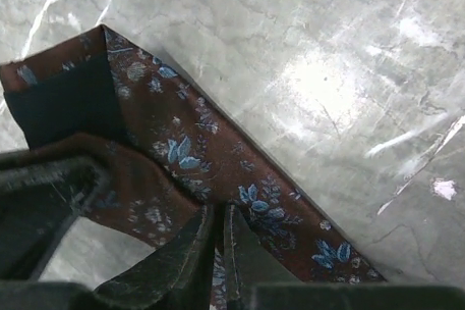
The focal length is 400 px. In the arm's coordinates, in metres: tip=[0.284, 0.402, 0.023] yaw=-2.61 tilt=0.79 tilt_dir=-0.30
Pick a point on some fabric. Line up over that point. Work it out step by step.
Fabric: at (176, 157)
Going straight down, the gripper lands at: (218, 215)
Offset right in the picture ≈ -0.017 m
Offset up in the picture ≈ 0.020 m
Picture right, in the arm's axes = (cos(yaw), sin(yaw)) = (cos(-2.61), sin(-2.61)) = (-0.862, -0.507)
Picture up, in the arm's axes = (-sin(yaw), cos(yaw)) = (0.507, -0.862)
Move = offset right × picture right + offset up × picture up = -0.017 × (-0.862, -0.507) + 0.020 × (0.507, -0.862) = (0.025, -0.009) m
New position = tip + move = (0.284, 0.402) + (0.025, -0.009) = (0.309, 0.393) m
Distance to move = √(0.025² + (-0.009)²) = 0.027 m
Lined up before moving (within 0.02 m)? 0.027 ≥ 0.02, so no
